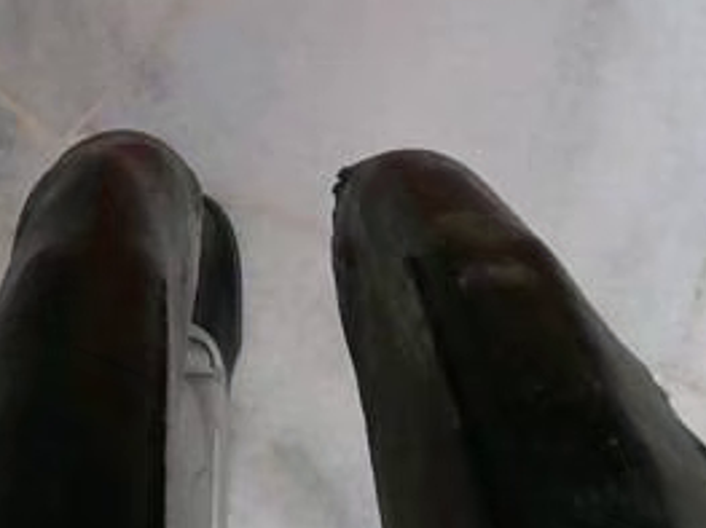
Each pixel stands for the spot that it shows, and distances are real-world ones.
Please determine how far apart the point at (696, 304) and the point at (473, 113) are. A rough figure will do.
=> 18 cm
Estimate depth: the point at (500, 156). A rough figure will do.
=> 65 cm
So how far away from us is the point at (240, 266) in this picture? A rough figure will do.
=> 65 cm
Tell me the distance between the camera and the point at (506, 116). A rough figure will do.
=> 65 cm
